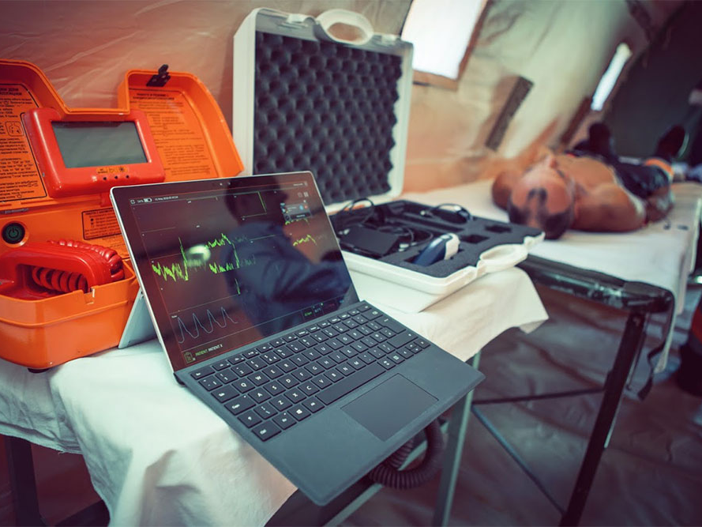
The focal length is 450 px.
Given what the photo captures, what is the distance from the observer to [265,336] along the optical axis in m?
0.60

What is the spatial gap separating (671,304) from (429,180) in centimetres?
107

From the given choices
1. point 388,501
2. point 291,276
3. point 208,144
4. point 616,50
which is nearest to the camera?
point 291,276

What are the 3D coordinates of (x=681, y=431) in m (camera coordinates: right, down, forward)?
(1.20, 0.61, 1.64)

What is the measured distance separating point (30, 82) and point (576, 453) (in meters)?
1.75

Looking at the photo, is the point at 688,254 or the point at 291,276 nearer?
the point at 291,276

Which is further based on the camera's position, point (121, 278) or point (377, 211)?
point (377, 211)

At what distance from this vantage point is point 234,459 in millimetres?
463

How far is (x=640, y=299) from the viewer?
0.99 m

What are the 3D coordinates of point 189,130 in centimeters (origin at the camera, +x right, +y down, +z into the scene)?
(-30, -25, 83)

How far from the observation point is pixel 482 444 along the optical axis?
1.53 m

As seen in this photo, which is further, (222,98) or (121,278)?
(222,98)

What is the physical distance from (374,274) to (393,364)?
0.73 feet

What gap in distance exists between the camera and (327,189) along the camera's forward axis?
1.16 metres

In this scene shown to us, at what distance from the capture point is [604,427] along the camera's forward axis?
109cm

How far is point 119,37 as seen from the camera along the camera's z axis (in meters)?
0.81

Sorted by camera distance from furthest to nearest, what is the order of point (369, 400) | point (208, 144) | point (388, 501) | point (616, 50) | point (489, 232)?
point (616, 50) > point (388, 501) > point (489, 232) > point (208, 144) > point (369, 400)

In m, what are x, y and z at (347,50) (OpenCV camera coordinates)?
(-0.01, -0.50, 1.04)

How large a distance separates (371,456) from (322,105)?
854 mm

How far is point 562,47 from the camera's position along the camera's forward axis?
211 centimetres

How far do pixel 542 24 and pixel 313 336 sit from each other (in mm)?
1743

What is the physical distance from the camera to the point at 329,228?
0.75 m

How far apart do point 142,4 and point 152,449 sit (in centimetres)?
77
